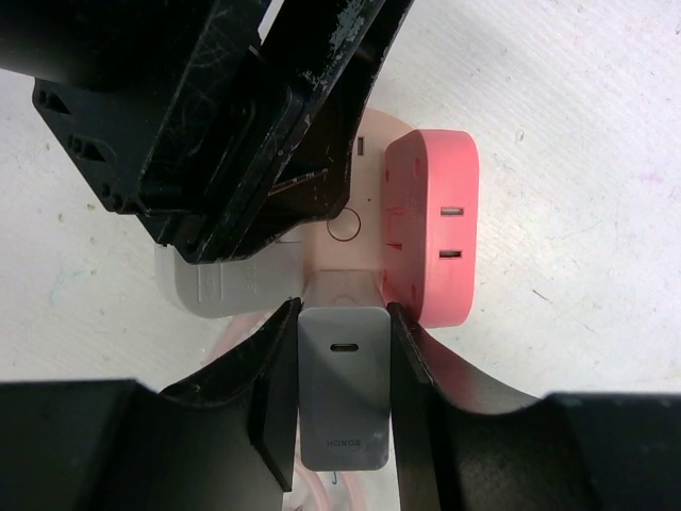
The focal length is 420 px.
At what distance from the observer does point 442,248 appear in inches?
5.04

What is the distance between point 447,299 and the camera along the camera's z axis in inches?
5.15

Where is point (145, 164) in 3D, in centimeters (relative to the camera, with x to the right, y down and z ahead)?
(-4.0, -1.9, 8.3)

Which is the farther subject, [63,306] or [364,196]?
[63,306]

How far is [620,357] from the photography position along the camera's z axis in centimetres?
22.9

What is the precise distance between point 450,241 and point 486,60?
12.4 cm

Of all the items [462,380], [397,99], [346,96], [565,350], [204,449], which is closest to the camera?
[204,449]

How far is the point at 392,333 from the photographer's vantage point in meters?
0.125

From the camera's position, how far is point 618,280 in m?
0.223

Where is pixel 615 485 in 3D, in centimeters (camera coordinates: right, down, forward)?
(1.9, 1.6, 3.0)

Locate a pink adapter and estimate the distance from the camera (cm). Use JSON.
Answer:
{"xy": [431, 229], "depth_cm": 12.7}

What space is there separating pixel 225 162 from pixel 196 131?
0.011 metres

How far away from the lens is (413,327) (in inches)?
4.59

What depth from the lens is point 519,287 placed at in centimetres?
22.0

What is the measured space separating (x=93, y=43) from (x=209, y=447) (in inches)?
2.68

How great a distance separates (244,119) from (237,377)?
54mm

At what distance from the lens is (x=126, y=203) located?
0.089 m

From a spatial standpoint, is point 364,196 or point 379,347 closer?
point 379,347

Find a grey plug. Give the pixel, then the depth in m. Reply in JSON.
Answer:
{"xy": [343, 383], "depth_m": 0.130}
